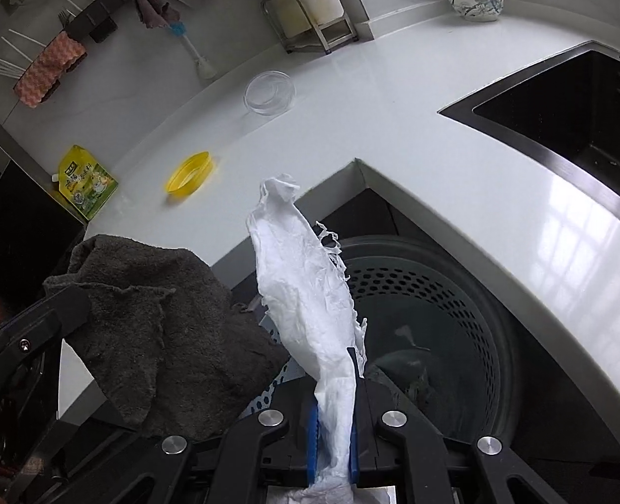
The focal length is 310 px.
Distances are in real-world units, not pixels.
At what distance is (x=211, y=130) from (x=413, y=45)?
0.380 meters

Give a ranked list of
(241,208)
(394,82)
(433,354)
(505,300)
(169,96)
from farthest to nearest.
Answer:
(169,96)
(433,354)
(394,82)
(241,208)
(505,300)

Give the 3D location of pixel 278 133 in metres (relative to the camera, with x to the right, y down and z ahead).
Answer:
(-0.041, -0.149, 0.363)

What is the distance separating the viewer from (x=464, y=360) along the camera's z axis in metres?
0.308

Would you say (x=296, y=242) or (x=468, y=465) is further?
(x=296, y=242)

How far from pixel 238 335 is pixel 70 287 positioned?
11.3cm

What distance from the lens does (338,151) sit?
0.278 m

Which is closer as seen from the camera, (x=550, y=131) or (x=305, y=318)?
(x=305, y=318)

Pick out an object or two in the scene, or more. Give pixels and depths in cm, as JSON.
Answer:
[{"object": "crumpled white paper towel", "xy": [304, 293], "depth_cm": 9.7}]

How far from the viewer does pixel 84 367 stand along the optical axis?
0.928 feet

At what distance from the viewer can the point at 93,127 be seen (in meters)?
0.575

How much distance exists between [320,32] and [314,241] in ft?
1.855

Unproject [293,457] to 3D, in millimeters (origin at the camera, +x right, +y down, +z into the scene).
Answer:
(-5, 50, 63)

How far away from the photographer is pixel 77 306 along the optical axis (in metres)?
0.107

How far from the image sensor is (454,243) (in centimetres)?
18.7

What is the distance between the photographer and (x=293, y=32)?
578 mm

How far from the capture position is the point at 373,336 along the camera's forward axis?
1.302 ft

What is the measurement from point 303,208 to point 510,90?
0.257m
